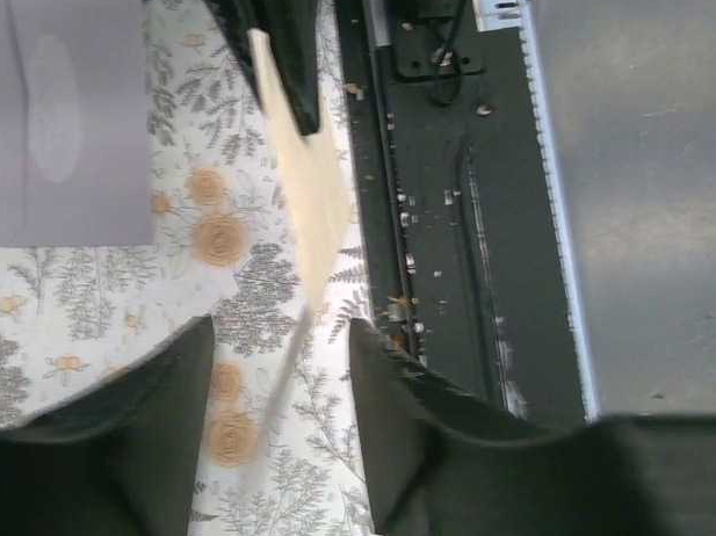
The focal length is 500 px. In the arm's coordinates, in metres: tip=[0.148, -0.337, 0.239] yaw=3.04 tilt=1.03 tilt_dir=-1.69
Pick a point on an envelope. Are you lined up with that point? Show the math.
Envelope: pixel (30, 95)
Going straight down, the gripper lands at: (276, 337)
Gap right in the image ≈ -0.176 m
Gap up in the image ≈ 0.170 m
Image right, in the arm's axes = (cos(yaw), sin(yaw)) = (cos(3.04), sin(3.04)) = (-0.995, 0.101)
Image up, in the arm's axes = (-sin(yaw), cos(yaw)) = (-0.101, -0.995)
Move = gap right × image right + gap up × image up = -0.176 × (-0.995, 0.101) + 0.170 × (-0.101, -0.995) = (0.158, -0.187) m
New position = tip + move = (0.148, -0.337) + (0.158, -0.187) = (0.306, -0.524) m
Length of the move = √(0.158² + (-0.187)²) = 0.245 m
Lined up (within 0.02 m)? 0.245 ≥ 0.02, so no
